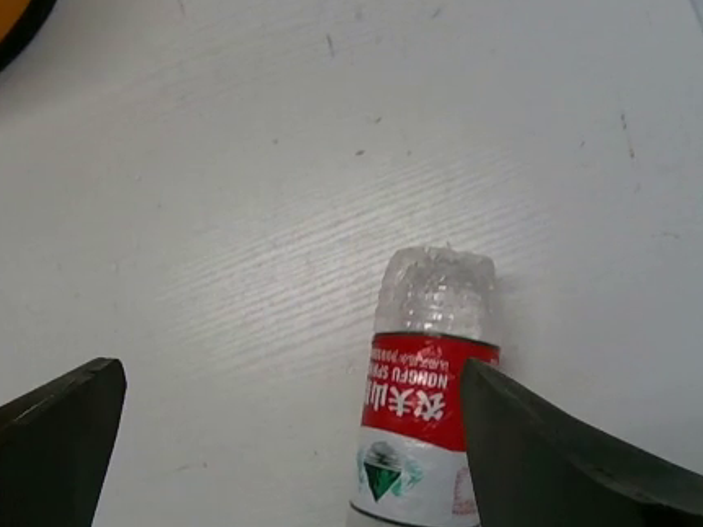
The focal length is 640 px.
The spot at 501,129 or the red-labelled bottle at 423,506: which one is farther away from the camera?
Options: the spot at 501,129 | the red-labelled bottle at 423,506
the spot at 501,129
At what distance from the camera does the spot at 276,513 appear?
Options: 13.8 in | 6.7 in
13.8 in
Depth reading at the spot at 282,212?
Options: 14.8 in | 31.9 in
14.8 in
